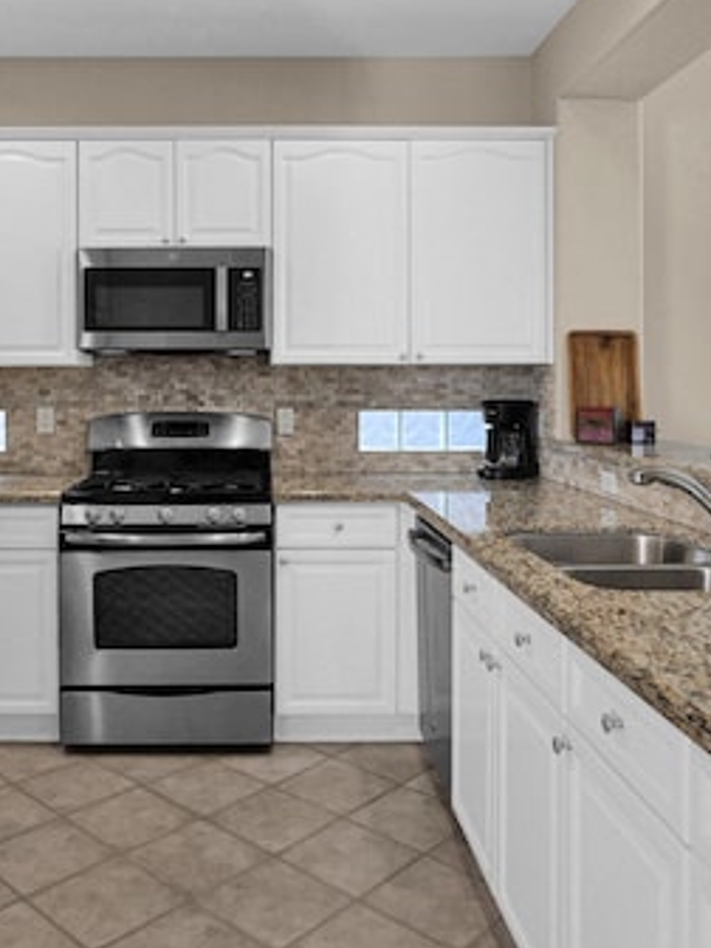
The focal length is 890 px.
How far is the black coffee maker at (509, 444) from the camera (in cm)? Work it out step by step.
Endpoints: (509, 398), (509, 479)
Actual size ≈ 33.1 cm
Size in pixels = 479 - 398 = 81 px
Depth = focal length * actual size / size in pixels = 890 * 33.1 / 81 = 363.7 cm
